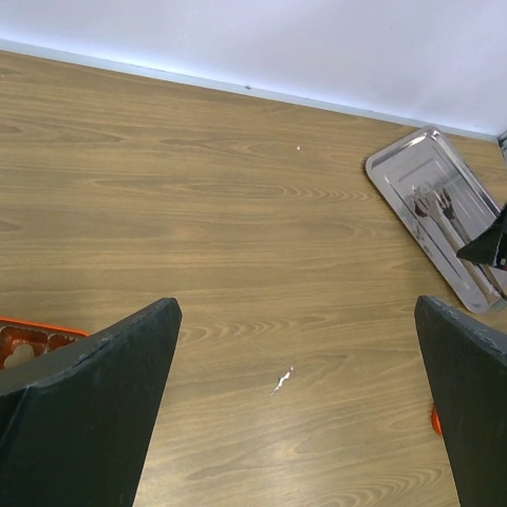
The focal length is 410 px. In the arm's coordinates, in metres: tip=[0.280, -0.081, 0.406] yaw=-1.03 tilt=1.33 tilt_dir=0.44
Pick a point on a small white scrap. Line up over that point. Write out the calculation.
Small white scrap: pixel (281, 380)
Where the gripper would land: (168, 402)
Error right in the image: about 0.141 m
Error up in the image: about 0.032 m
Image right, in the arm's axes = (cos(yaw), sin(yaw)) = (cos(-1.03), sin(-1.03)) = (0.515, -0.857)
Image up, in the arm's axes = (-sin(yaw), cos(yaw)) = (0.857, 0.515)
Move = error right * image right + error up * image up = 0.141 * (0.515, -0.857) + 0.032 * (0.857, 0.515) = (0.100, -0.104) m
New position = tip + move = (0.280, -0.081) + (0.100, -0.104) = (0.380, -0.185) m
Distance to move = sqrt(0.100^2 + (-0.104)^2) = 0.144 m
Lined up to begin with (within 0.02 m)? 0.144 >= 0.02, so no
